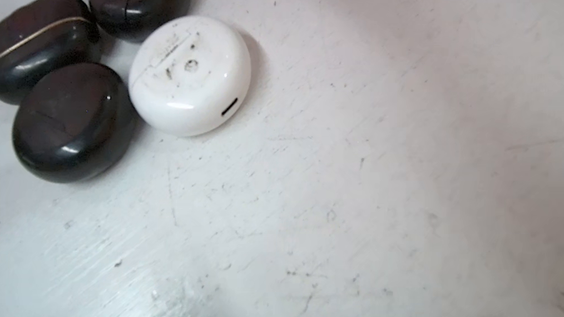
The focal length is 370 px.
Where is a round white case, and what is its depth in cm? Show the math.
Location: (189, 77)
Opposite edges: (171, 133), (209, 18)
Apparent size = sqrt((209 - 171)^2 + (133 - 18)^2) = 121 px
True size ≈ 4.5 cm
Depth = focal length * true size / apparent size = 370 * 4.5 / 121 = 13.8 cm
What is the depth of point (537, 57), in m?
0.136
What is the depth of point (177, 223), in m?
0.136
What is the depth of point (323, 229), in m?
0.125
